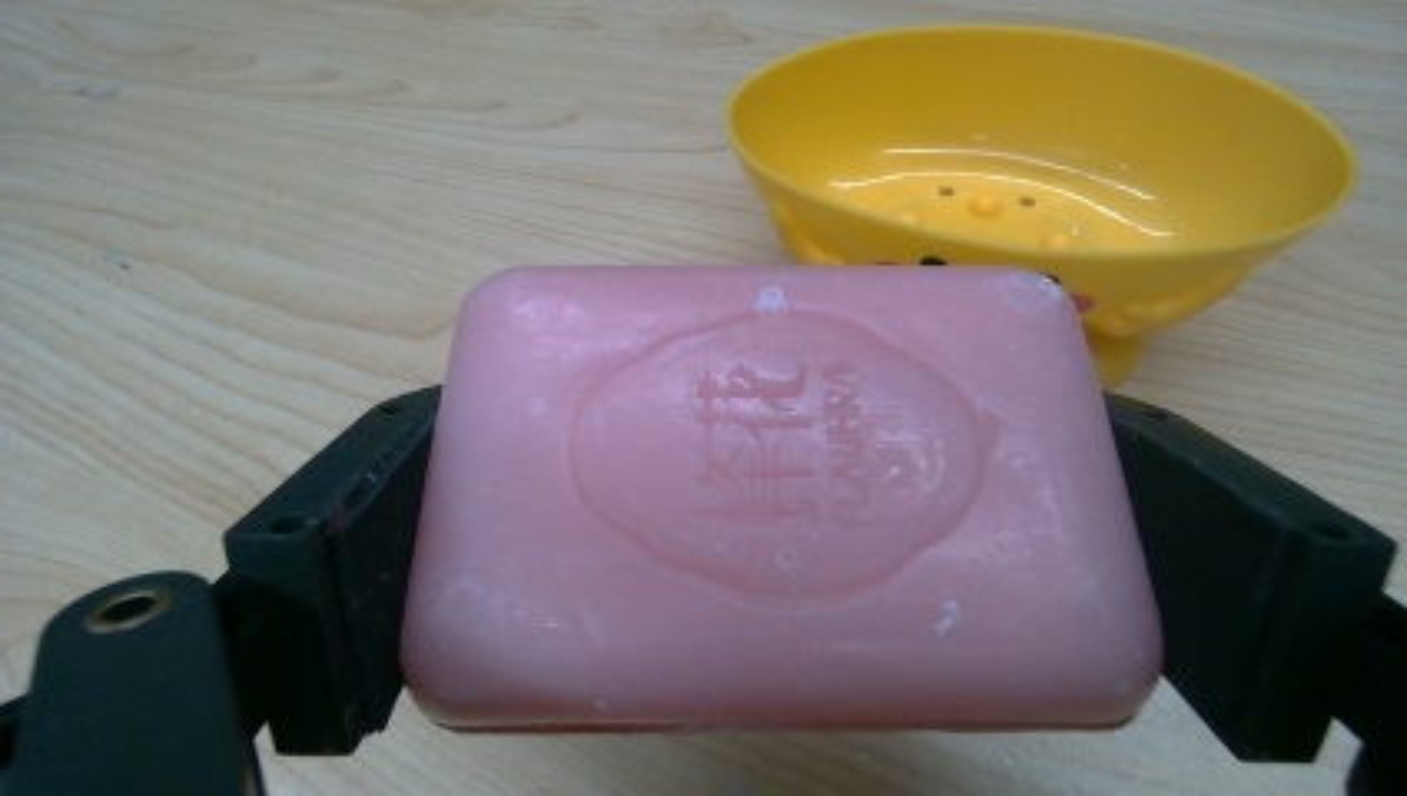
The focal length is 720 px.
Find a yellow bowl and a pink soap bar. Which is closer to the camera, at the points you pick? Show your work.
Yellow bowl: pixel (1083, 157), depth ≈ 18.1 cm
Pink soap bar: pixel (778, 522), depth ≈ 7.0 cm
Depths: 7.0 < 18.1
Closer: pink soap bar
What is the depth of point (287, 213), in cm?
25.8
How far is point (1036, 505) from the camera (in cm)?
7.1
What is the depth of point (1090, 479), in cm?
7.3
